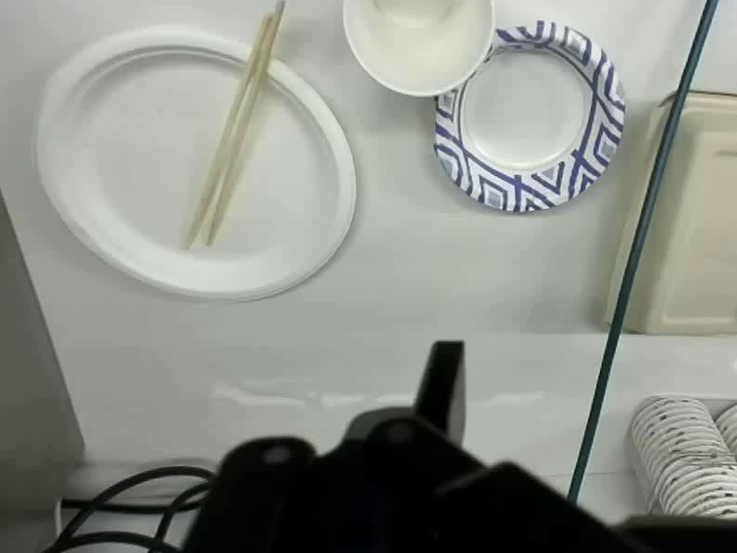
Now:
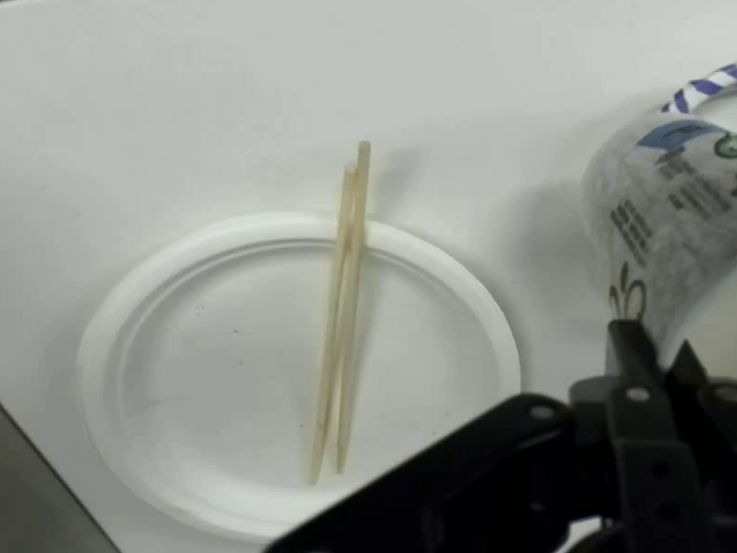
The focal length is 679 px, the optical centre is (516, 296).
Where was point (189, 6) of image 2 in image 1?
out of view
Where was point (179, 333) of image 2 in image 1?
[118, 98]
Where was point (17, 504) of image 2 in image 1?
out of view
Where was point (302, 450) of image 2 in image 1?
[184, 218]
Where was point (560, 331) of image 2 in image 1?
[391, 185]
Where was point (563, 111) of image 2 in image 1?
[421, 28]
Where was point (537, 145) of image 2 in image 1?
[400, 45]
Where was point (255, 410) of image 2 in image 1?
[157, 175]
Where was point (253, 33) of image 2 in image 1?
out of view
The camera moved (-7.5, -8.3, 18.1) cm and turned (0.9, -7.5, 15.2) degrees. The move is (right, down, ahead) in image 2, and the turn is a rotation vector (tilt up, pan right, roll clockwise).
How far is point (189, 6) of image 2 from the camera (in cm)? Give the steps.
Same point in image 1: out of view, so can't triangulate
Depth: about 27.5 cm
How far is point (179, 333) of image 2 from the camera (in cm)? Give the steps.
Same point in image 1: (118, 98)
Lens distortion: small
Without the rotation = (118, 98) rotated by (-0.9, 7.5, -15.2) degrees = (197, 214)
Disparity in y = 214 - 333 = -119 px
Pixels from centre = 214 - 296 = -82 px
Depth = (focal length * move down - pixels from centre * move ahead) / disparity = (679 * (-8.3) - (-82) * 18.1) / (-119) = (-5635.7 - (-1484.2)) / (-119) = -4151.5 / (-119) = 34.9 cm
